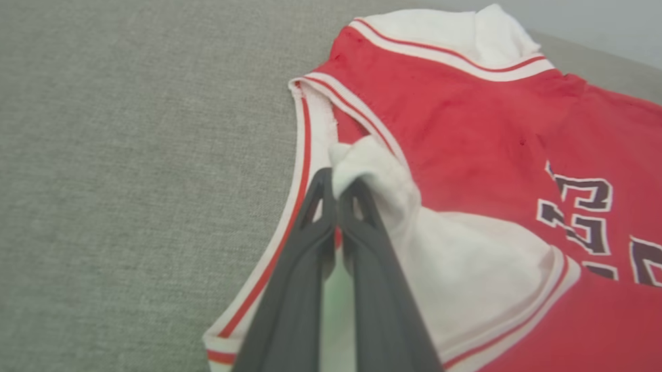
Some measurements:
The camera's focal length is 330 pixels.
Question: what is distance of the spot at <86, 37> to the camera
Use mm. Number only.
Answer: 209

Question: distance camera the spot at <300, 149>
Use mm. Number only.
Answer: 187

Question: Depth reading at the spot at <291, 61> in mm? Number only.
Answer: 225

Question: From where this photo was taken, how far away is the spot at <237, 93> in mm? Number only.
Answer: 203

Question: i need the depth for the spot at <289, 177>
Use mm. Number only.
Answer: 179

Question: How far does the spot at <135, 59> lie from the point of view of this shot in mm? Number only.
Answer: 204

